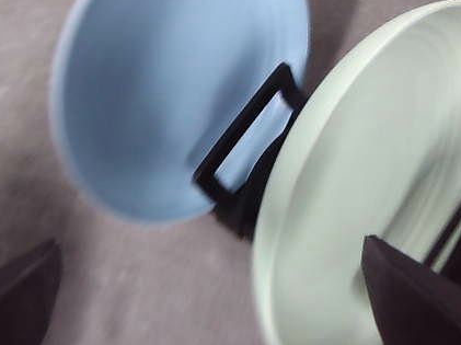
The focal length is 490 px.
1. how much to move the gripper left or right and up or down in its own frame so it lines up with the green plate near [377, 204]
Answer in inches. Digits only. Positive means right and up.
(4, -3)
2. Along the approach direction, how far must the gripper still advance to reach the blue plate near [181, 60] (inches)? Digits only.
9
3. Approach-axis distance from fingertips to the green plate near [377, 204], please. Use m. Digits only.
0.15
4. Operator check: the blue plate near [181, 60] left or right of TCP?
left
